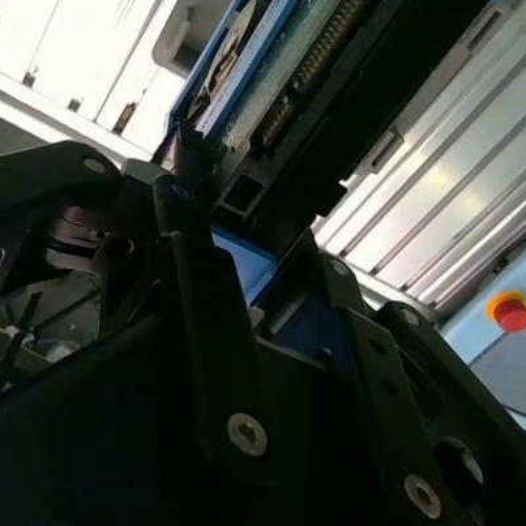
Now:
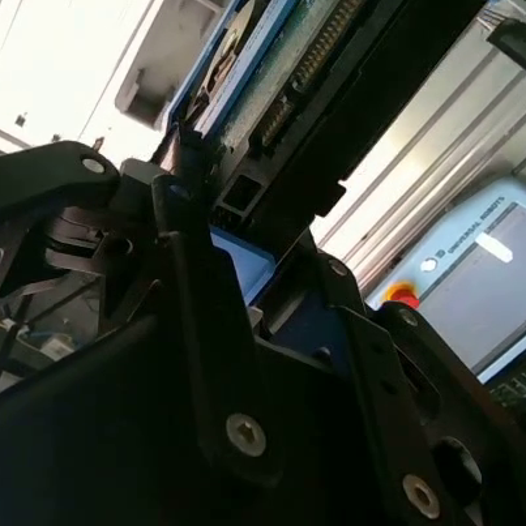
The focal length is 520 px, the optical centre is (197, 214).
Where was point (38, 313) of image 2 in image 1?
[44, 319]
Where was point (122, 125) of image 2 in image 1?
[159, 86]
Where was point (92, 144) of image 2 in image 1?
[120, 111]
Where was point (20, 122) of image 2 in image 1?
[28, 81]
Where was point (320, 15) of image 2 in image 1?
moved
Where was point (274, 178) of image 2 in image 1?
moved
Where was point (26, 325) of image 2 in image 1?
[32, 333]
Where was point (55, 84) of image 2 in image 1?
[75, 29]
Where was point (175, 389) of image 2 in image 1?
on the gripper
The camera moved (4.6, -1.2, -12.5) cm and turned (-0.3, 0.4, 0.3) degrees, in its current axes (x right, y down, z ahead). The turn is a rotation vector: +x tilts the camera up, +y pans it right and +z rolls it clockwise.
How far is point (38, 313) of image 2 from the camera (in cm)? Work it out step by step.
In image 1: (44, 319)
Lens distortion: small
With the camera's turn undone = (44, 319) rotated by (0.3, -0.4, -0.3) degrees = (41, 317)
Shift in y = 317 - 313 = 4 px, too small to triangulate
Depth: about 143.6 cm
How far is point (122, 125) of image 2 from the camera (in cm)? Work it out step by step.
In image 1: (159, 86)
Lens distortion: small
With the camera's turn undone = (159, 86) rotated by (0.3, -0.4, -0.3) degrees = (155, 83)
Shift in y = 83 - 125 = -42 px
Pixels from centre = 83 - 214 = -131 px
Depth = (focal length * move down - pixels from centre * move ahead) / shift = (520 * (-1.2) - (-131) * (-12.5)) / (-42) = (-624 - 1637.5) / (-42) = -2261.5 / (-42) = 53.8 cm
